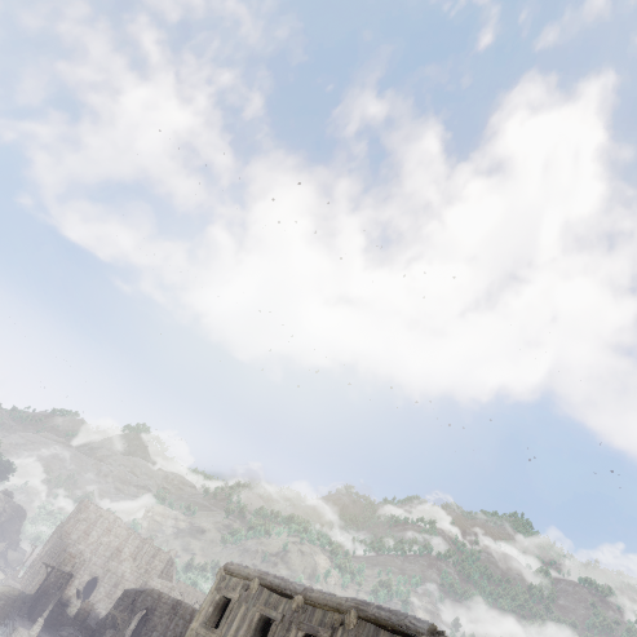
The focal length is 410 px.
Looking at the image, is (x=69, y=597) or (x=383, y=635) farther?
(x=69, y=597)

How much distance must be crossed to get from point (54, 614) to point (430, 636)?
52006 mm

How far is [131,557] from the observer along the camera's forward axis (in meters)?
66.1

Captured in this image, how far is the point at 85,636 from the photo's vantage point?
4411cm

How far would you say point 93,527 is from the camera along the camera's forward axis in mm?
64629

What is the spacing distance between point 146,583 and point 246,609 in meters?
64.1

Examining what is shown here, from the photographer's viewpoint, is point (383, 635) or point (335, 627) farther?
point (335, 627)

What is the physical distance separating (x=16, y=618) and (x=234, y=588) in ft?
141

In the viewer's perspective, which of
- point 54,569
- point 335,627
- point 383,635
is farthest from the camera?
point 54,569

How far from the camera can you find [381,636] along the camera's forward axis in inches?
400

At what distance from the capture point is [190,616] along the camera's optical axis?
30.9 meters

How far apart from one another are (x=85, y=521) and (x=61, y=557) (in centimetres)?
1265

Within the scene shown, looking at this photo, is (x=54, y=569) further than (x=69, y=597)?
No

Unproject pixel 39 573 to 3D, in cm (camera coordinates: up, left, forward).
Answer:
(-3439, 3702, 5521)

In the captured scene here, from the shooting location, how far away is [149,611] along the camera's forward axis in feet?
159

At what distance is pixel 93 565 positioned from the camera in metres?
63.0

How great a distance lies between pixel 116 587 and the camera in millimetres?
63726

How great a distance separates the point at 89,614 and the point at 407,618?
5348 centimetres

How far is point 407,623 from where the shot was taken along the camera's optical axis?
9921 mm

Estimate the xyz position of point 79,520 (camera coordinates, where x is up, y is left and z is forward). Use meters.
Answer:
(-31.56, 36.59, 63.73)

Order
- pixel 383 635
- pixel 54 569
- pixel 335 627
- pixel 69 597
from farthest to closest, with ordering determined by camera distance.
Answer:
1. pixel 69 597
2. pixel 54 569
3. pixel 335 627
4. pixel 383 635

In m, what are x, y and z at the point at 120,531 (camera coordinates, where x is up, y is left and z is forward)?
(-34.83, 31.58, 66.45)

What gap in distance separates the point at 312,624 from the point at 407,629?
3106 mm
